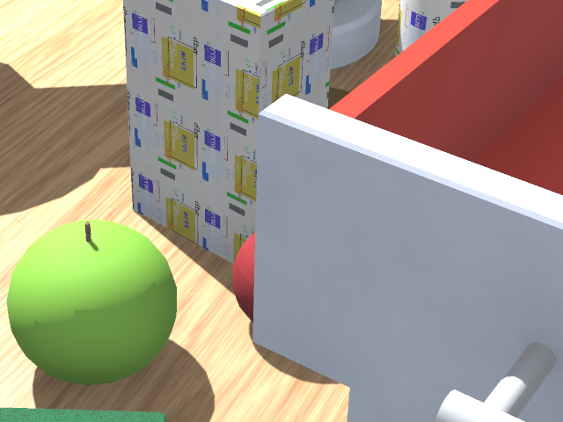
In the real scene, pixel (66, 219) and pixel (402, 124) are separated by 41.7 cm, point to point.
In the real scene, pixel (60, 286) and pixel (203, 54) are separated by 14.8 cm, point to point.
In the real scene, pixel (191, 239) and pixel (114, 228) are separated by 11.9 cm, point to point.
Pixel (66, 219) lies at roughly 75.3 cm from the camera.
